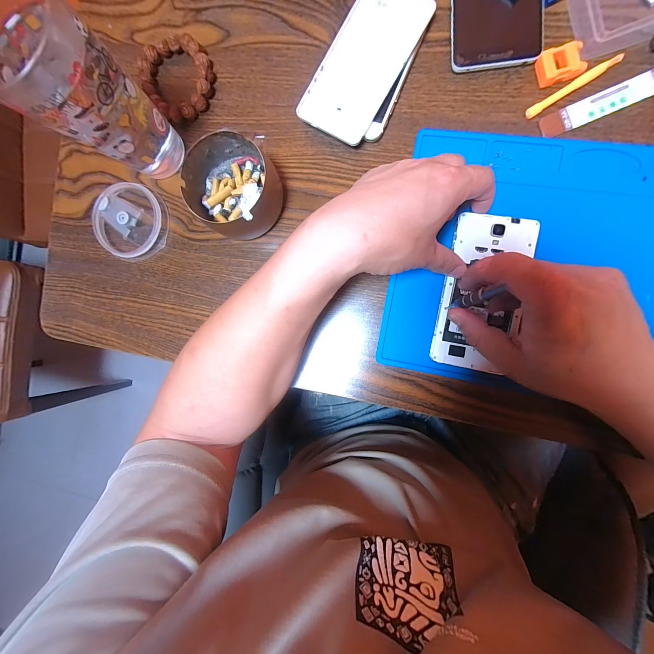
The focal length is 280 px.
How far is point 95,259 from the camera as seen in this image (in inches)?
13.19

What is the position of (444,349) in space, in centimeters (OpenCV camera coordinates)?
(10.9, 2.1, 26.5)

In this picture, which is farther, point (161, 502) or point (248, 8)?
point (248, 8)

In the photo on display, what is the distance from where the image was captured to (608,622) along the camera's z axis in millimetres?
399

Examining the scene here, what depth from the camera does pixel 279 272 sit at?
0.661 ft

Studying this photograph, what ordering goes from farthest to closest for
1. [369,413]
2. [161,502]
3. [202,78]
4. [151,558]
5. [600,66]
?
[369,413]
[202,78]
[600,66]
[161,502]
[151,558]

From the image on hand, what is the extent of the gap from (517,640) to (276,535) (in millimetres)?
187

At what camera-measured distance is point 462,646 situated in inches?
7.38

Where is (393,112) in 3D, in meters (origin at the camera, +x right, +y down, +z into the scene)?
(0.065, -0.209, 0.277)

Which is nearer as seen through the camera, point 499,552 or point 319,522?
point 319,522

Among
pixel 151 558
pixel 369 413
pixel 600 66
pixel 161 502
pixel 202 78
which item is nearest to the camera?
pixel 151 558

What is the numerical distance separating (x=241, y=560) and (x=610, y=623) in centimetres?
55.2

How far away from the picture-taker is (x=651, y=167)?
0.245 metres

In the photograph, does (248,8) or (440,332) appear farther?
(248,8)

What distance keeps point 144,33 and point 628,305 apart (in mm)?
523

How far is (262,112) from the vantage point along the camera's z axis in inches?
11.77

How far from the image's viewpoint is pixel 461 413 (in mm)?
273

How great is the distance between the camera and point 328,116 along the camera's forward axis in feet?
0.910

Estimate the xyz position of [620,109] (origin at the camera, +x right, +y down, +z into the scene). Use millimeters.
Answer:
(258, -191, 249)

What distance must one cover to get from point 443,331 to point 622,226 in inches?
7.19

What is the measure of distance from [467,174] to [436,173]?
0.082 feet

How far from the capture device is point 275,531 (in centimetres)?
24.1

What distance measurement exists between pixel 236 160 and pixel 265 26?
5.73 inches
